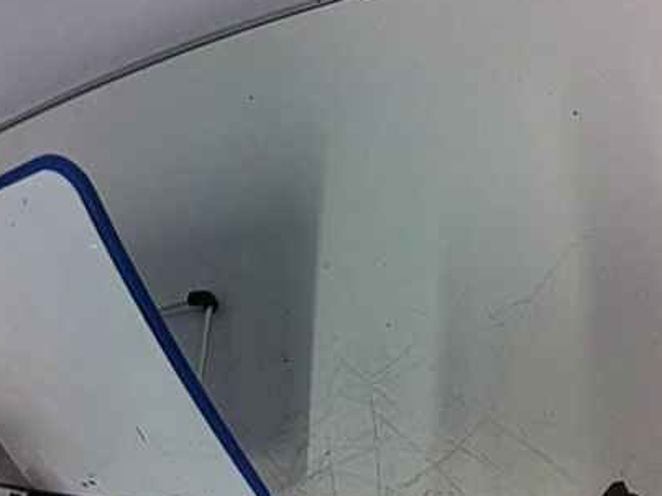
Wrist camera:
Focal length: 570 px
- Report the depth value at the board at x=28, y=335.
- Looks like 10.1in.
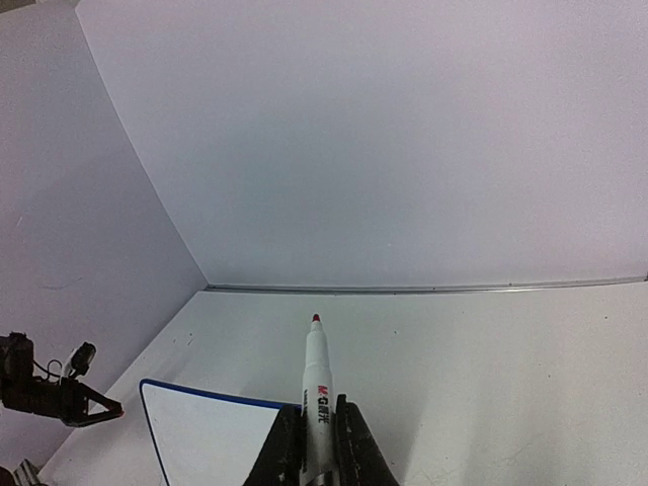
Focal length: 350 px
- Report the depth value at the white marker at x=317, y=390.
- Looks like 3.8in.
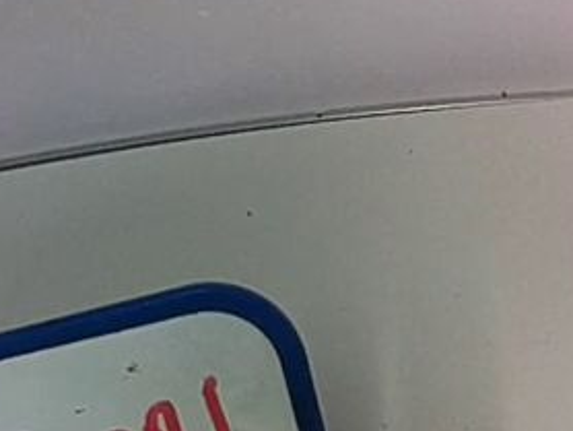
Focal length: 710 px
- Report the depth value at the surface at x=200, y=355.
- Looks like 6.1in.
